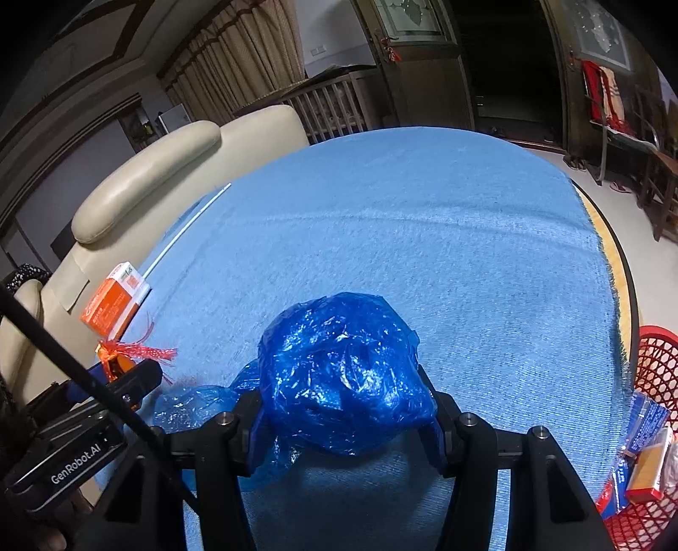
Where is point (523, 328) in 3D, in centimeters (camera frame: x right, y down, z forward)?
(12.0, 2.0, 14.2)

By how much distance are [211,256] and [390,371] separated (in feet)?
1.177

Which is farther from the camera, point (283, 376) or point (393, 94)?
point (393, 94)

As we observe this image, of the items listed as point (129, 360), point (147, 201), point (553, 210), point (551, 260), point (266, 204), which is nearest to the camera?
point (129, 360)

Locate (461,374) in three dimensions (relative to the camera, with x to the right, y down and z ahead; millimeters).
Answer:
(71, 46, 140)

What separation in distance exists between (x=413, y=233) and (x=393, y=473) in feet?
0.674

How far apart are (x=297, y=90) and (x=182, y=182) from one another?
5.965ft

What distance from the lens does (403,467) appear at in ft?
0.378

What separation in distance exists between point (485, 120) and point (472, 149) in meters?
3.243

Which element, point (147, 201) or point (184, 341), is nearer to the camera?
point (184, 341)

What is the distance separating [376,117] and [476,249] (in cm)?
213.2

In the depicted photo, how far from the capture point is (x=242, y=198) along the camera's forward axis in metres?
0.502

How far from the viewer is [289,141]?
843 millimetres

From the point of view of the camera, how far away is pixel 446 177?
0.302 m

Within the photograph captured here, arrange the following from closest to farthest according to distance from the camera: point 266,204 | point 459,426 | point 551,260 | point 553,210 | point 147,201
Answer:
point 459,426 → point 551,260 → point 553,210 → point 266,204 → point 147,201

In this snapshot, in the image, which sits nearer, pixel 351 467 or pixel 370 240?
pixel 351 467

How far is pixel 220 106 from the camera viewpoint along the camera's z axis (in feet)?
9.327

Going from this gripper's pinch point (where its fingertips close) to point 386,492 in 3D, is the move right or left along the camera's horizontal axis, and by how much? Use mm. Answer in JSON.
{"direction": "right", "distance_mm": 22}

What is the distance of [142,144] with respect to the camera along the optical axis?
301.9 cm

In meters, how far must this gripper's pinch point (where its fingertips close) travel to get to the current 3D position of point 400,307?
0.077

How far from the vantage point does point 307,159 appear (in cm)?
54.7

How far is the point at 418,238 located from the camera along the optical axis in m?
0.234

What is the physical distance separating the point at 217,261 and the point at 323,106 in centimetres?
210.5

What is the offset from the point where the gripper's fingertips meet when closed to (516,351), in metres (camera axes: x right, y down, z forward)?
(0.107, -0.003, 0.005)

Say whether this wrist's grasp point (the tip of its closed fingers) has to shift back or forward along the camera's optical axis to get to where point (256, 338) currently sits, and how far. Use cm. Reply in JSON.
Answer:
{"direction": "forward", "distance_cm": 8.4}

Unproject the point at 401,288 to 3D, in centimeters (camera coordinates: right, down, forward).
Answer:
(4.6, -0.7, 20.0)

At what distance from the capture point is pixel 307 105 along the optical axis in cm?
179.7
